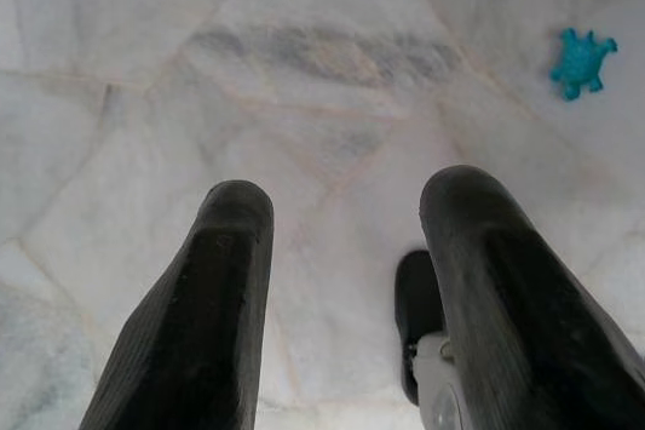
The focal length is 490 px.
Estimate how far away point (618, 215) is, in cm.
61.6
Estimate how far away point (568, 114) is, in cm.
62.8
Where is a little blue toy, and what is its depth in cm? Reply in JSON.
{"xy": [580, 62], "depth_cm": 61.6}
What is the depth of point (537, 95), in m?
0.63
